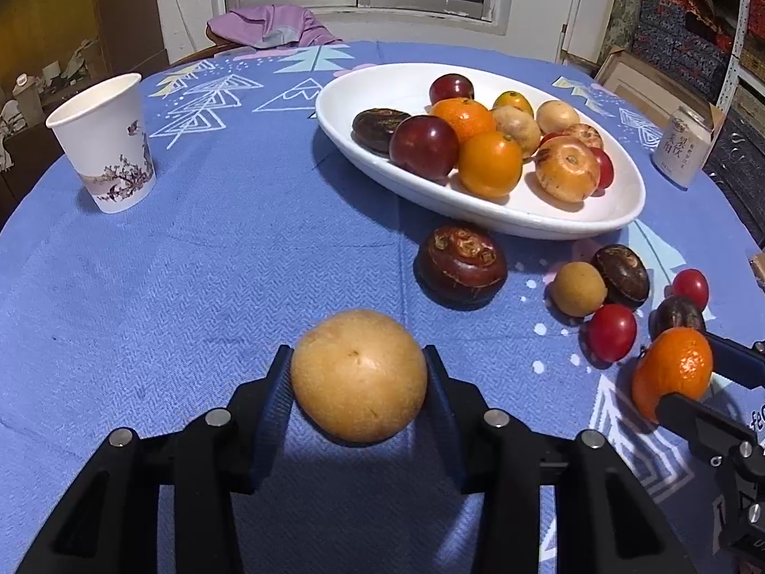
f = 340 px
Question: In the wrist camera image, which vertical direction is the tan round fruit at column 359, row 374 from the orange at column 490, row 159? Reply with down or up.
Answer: down

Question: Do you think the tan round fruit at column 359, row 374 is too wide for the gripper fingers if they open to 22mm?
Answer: yes

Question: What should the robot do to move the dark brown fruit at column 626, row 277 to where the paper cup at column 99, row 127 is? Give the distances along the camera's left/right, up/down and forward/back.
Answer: 297mm to the left; 89mm up; 7mm forward

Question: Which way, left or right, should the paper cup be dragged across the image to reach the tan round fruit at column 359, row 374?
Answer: right

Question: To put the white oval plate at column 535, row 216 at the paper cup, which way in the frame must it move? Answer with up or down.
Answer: up

